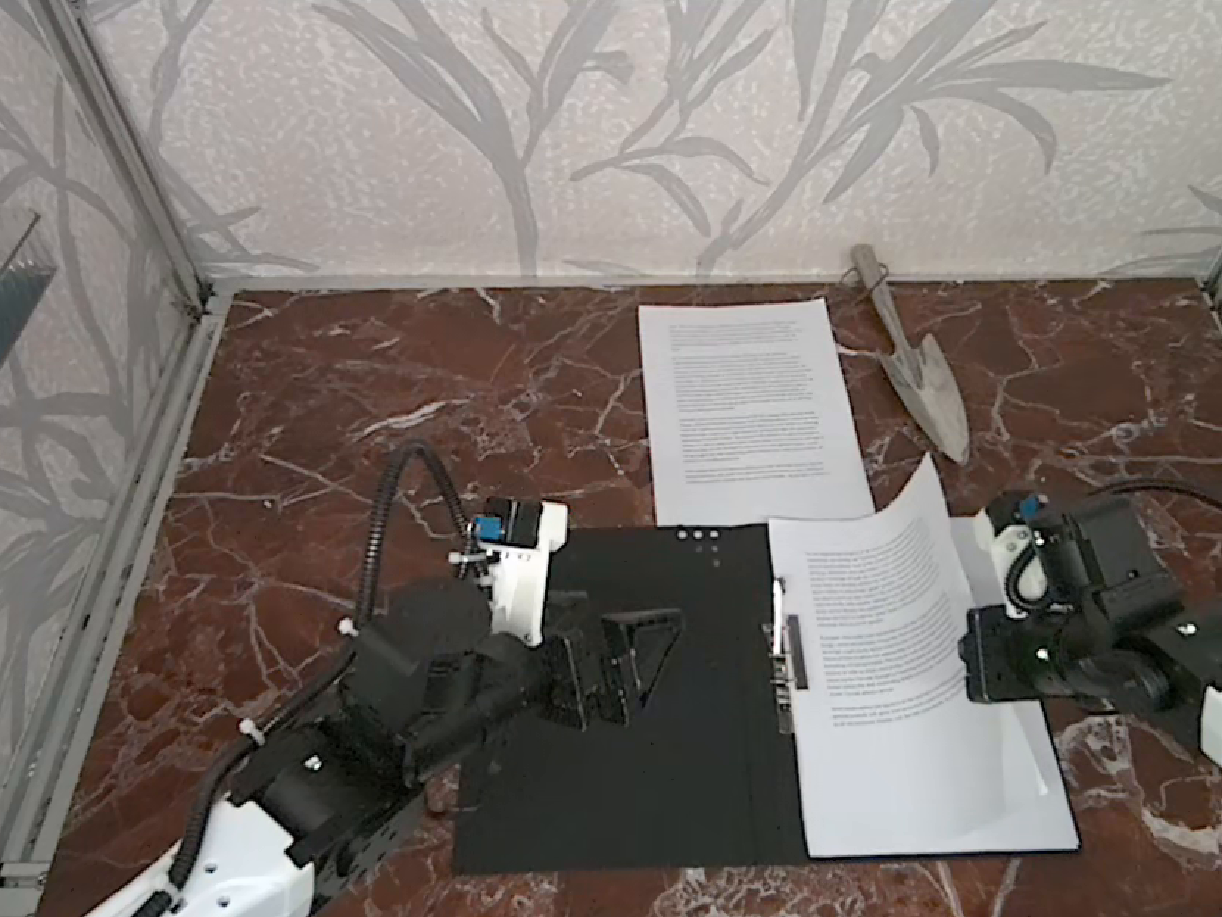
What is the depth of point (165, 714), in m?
0.92
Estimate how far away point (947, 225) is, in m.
1.23
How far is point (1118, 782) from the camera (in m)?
0.88
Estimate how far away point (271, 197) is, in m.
1.18
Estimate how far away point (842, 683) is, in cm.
92.8
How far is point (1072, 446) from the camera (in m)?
1.10
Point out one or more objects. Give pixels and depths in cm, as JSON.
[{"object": "black folder", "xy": [703, 767], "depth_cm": 88.3}, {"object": "metal garden trowel", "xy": [913, 365], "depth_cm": 116.1}, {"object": "metal lever clip mechanism", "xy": [786, 667], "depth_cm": 92.8}]
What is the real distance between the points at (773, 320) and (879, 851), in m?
0.57
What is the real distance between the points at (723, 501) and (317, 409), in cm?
43.6
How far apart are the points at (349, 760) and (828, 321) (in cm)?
76.0
